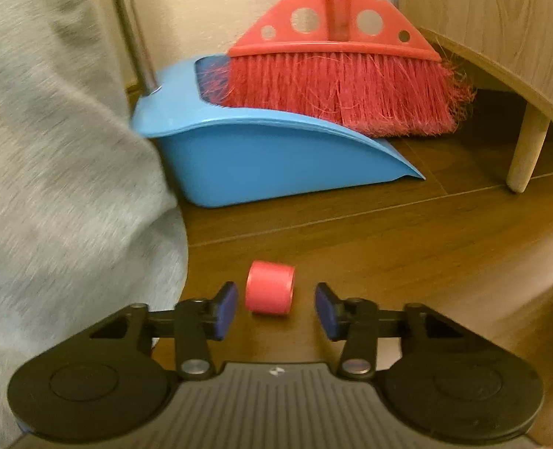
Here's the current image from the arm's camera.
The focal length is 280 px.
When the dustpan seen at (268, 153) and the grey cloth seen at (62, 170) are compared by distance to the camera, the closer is the grey cloth.
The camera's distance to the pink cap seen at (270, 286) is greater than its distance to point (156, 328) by 0.063 meters.
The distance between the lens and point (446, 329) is 0.072 meters.
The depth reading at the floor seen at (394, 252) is 0.182 meters.
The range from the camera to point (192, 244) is 0.206 meters.
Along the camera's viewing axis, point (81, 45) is 0.084 meters out.
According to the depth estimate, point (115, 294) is 0.131 meters from the camera.
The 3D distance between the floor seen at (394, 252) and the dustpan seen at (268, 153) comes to 0.115 meters.
